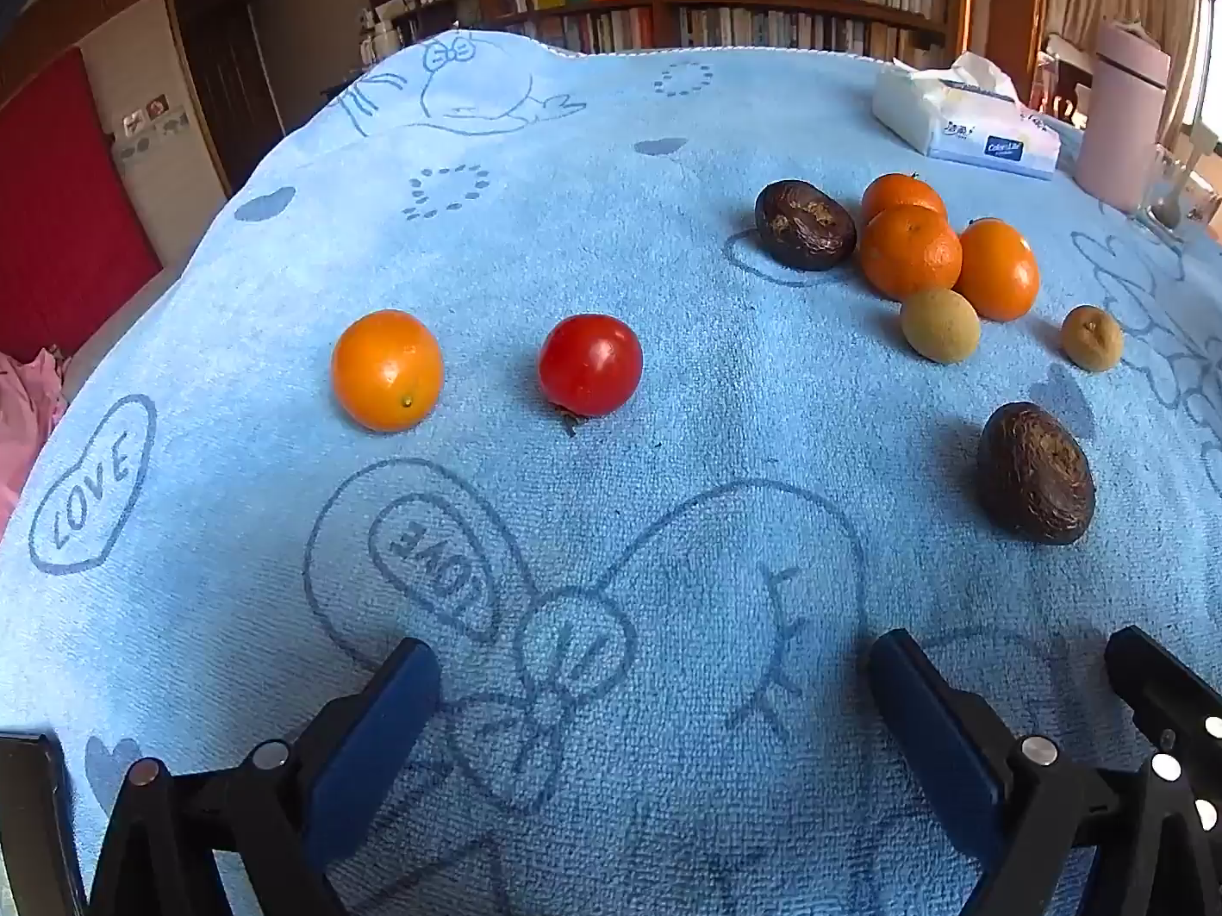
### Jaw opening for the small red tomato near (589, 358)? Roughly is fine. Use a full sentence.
The width across the small red tomato near (589, 358) works out to 0.03 m.

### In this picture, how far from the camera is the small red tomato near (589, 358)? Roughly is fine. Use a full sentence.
The small red tomato near (589, 358) is at a depth of 0.13 m.

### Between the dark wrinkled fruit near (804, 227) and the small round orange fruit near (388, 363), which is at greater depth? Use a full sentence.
Between the dark wrinkled fruit near (804, 227) and the small round orange fruit near (388, 363), the more distant from the lens is the dark wrinkled fruit.

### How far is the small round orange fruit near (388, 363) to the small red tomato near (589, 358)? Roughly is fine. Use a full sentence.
The 3D distance between the small round orange fruit near (388, 363) and the small red tomato near (589, 358) comes to 0.06 m.

